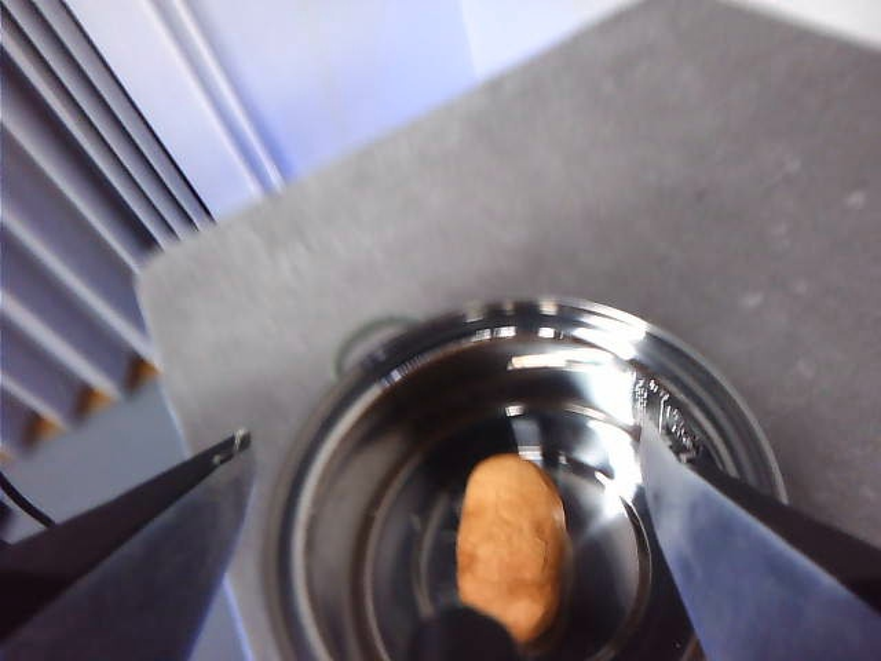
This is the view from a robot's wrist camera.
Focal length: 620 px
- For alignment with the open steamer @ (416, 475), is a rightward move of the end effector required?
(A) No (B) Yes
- (A) No
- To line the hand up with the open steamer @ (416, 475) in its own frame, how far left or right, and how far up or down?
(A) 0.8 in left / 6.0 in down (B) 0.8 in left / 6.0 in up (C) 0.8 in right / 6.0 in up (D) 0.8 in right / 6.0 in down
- (A) 0.8 in left / 6.0 in down
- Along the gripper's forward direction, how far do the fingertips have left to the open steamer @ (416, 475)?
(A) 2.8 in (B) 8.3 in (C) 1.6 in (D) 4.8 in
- (B) 8.3 in
